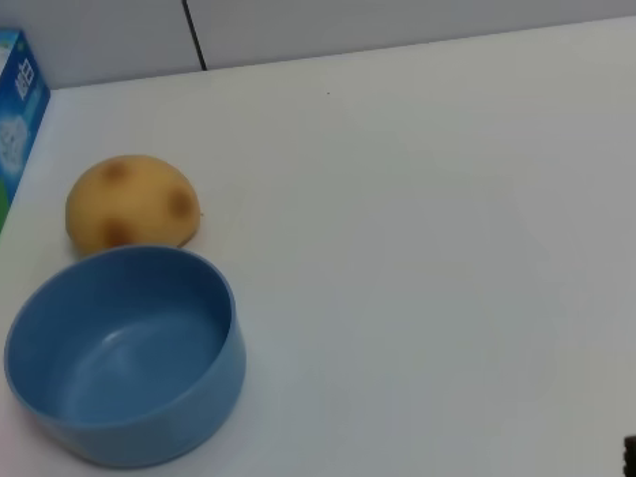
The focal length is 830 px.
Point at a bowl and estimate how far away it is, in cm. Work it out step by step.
Pixel: (125, 359)
Endpoints: (99, 254), (151, 464)
Size in pixels = √((151 - 99)² + (464 - 254)²) = 216 px
Real size ≈ 11.9 cm
Distance from the camera = focal length · real size / size in pixels = 830 · 11.9 / 216 = 45.7 cm
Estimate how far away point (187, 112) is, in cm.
61.1
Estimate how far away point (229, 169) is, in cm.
57.1
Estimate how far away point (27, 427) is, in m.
0.431
